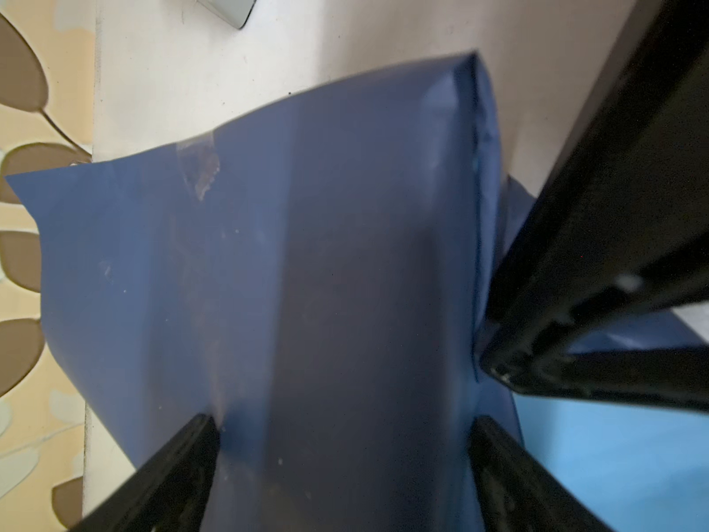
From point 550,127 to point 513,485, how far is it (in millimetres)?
108

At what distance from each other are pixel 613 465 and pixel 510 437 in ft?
0.157

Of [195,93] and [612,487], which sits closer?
[612,487]

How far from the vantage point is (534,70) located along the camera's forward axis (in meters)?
0.112

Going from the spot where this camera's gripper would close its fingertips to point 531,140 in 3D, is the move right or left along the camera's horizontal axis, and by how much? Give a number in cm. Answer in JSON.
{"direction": "right", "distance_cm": 7.0}

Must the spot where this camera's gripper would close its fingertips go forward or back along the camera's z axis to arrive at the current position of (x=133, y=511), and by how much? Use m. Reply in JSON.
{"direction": "back", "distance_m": 0.035}

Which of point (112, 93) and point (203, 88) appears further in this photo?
point (112, 93)

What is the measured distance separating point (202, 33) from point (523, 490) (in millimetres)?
323

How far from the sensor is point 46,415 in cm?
39.2

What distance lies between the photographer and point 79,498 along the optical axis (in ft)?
1.436

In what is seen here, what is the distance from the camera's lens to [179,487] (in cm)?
7.5

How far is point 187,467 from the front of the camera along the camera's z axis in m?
0.077

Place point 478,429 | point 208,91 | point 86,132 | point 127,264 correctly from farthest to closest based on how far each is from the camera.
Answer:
point 86,132
point 208,91
point 127,264
point 478,429

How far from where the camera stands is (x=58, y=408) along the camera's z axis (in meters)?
0.401

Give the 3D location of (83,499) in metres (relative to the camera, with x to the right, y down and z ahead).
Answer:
(-0.419, 0.336, 0.442)

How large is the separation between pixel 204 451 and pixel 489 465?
8.2cm

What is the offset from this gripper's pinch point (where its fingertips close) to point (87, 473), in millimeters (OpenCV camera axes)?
(-379, 226, 317)

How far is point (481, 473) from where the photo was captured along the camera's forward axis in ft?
0.297

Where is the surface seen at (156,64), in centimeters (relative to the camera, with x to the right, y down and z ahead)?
(-19.3, -18.3, 28.1)

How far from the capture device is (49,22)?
1.118 ft

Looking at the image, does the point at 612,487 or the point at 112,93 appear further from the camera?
the point at 112,93

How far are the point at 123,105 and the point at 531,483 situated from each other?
45.2cm

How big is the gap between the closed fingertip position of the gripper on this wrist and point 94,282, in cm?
13.9

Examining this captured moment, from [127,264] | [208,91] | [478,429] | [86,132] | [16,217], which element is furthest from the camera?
[86,132]

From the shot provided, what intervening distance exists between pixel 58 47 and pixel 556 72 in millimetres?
530

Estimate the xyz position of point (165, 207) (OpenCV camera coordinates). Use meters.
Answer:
(-0.075, -0.022, 0.115)

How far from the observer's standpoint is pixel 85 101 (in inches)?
14.80
